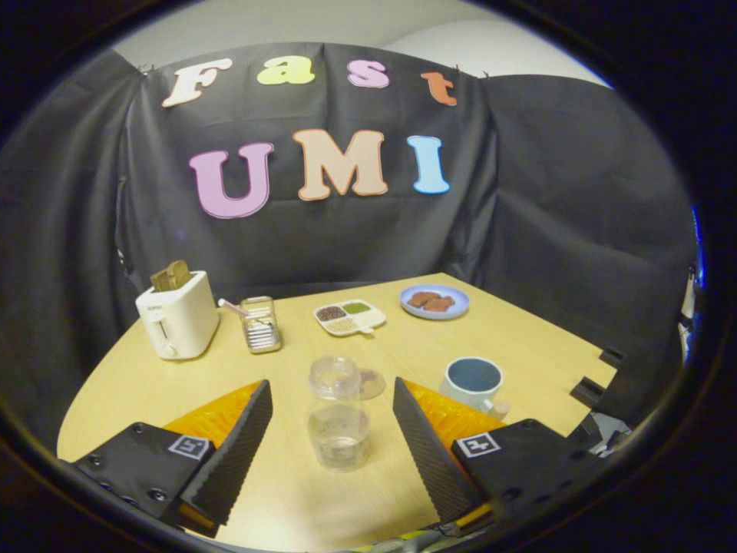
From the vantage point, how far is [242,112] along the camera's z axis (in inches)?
24.14

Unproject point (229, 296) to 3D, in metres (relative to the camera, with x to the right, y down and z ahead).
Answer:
(-0.481, 0.076, 0.782)

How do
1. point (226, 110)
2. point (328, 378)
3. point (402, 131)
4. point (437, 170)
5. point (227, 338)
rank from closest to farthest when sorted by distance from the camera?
point (328, 378) → point (227, 338) → point (226, 110) → point (402, 131) → point (437, 170)

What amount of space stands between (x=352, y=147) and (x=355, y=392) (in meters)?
0.897

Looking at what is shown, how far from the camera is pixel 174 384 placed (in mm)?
309

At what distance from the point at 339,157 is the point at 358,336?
0.688 m

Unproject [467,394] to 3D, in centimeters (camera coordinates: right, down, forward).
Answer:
(11.8, 15.2, 24.5)

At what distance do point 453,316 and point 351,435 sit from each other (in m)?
0.488

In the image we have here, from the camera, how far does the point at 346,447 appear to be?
0.173 metres

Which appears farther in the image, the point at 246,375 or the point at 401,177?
the point at 401,177

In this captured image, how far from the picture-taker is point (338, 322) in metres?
0.558

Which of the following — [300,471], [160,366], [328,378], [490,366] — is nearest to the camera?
[328,378]

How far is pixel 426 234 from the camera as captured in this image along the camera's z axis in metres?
1.016

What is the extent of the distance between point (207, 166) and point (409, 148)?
761 mm

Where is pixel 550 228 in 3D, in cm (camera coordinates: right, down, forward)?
(86.0, -26.3, 92.8)

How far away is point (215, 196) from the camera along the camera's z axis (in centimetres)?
67.9

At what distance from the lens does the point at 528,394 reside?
31.3cm

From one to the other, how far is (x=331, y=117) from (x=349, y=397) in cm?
96.0

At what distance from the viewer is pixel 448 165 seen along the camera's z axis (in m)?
0.984

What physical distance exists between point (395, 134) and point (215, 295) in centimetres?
97.4

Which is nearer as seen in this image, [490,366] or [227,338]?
[490,366]

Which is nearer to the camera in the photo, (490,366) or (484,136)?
(490,366)

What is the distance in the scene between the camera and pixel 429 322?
60.7cm
